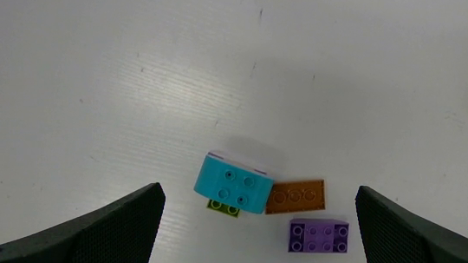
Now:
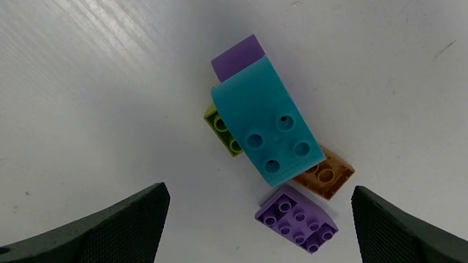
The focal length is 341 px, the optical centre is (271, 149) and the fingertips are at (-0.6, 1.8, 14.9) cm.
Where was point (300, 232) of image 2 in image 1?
[323, 241]
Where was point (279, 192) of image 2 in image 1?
[289, 224]
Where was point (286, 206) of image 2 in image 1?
[298, 229]
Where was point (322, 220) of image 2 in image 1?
[331, 224]
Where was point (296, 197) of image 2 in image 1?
[302, 220]
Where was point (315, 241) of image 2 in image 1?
[340, 240]
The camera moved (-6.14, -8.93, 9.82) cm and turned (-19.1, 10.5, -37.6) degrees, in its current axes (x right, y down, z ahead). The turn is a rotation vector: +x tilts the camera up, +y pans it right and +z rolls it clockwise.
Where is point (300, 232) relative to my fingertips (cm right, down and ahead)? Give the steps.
Match in image 1: (323, 241)
Lens distortion: small
With the camera's turn undone = (323, 241) rotated by (19.1, -10.5, 37.6) degrees = (234, 125)
Shift in y = 125 − 232 = -107 px
Pixels from centre = 125 − 149 = -24 px
Depth = (focal length × move down − pixels from centre × move ahead) ÷ shift = (341 × (-8.93) − (-24) × 9.82) ÷ (-107) = (-3045.13 − (-235.68)) ÷ (-107) = -2809.45 ÷ (-107) = 26.3 cm
Right of the camera = (x − centre x) × depth ÷ focal length = (300 − 271) × 26.3 ÷ 341 = 2.2 cm
Down from the camera = (y − centre y) × depth ÷ focal length = (232 − 149) × 26.3 ÷ 341 = 6.4 cm
Offset = (right, down, depth) − fingertips = (2.2, 6.4, 26.3) − (-0.6, 1.8, 14.9) = (2.8, 4.6, 11.4) cm
Would the fingertips close on that exact spot? no
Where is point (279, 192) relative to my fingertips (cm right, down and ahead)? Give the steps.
Match in image 1: (289, 224)
Lens distortion: small
With the camera's turn undone = (289, 224) rotated by (19.1, -10.5, 37.6) degrees = (217, 92)
Shift in y = 92 − 192 = -100 px
Pixels from centre = 92 − 149 = -57 px
Depth = (focal length × move down − pixels from centre × move ahead) ÷ shift = (341 × (-8.93) − (-57) × 9.82) ÷ (-100) = (-3045.13 − (-559.74)) ÷ (-100) = -2485.39 ÷ (-100) = 24.9 cm
Right of the camera = (x − centre x) × depth ÷ focal length = (279 − 271) × 24.9 ÷ 341 = 0.6 cm
Down from the camera = (y − centre y) × depth ÷ focal length = (192 − 149) × 24.9 ÷ 341 = 3.1 cm
Offset = (right, down, depth) − fingertips = (0.6, 3.1, 24.9) − (-0.6, 1.8, 14.9) = (1.2, 1.3, 10.0) cm
Would the fingertips close on that exact spot? no
